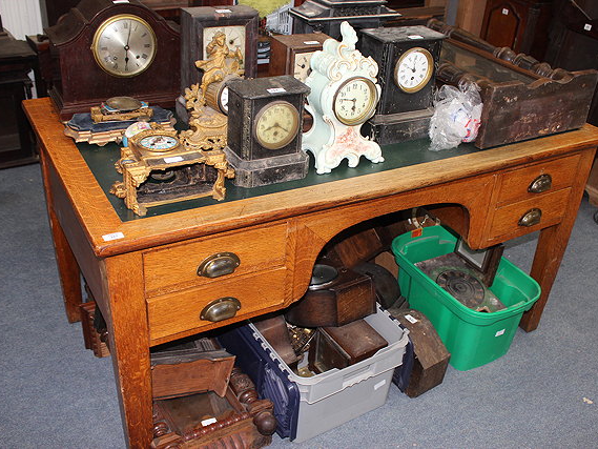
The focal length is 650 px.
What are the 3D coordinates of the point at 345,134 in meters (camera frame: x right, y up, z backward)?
(0.15, 0.29, -2.07)

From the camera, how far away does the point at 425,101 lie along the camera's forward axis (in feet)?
7.48

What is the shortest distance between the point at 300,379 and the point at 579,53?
282 cm

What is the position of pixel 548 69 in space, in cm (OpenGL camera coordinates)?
(95, 59, -248)

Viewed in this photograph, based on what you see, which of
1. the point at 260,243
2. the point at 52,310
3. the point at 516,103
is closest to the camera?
the point at 260,243

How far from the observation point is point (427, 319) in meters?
2.68

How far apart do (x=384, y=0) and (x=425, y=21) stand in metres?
0.64

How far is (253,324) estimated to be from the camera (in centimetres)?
243

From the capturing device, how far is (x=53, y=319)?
9.30 ft

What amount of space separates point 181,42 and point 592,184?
112 inches

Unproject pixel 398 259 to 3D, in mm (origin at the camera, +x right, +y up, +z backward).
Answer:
(439, -152, -2859)

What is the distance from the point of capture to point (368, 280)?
246cm

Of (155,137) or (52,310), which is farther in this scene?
(52,310)

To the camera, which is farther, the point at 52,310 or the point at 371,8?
the point at 52,310

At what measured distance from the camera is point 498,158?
2229mm

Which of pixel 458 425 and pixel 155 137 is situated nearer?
pixel 155 137

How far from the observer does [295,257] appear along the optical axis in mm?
1998

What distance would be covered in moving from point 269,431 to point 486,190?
1132 mm

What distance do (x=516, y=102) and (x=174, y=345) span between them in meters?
1.52

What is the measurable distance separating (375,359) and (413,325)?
0.37 m

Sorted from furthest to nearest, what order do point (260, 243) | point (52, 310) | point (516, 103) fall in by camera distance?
point (52, 310), point (516, 103), point (260, 243)

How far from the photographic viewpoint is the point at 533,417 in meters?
2.52

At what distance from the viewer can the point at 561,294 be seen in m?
3.22
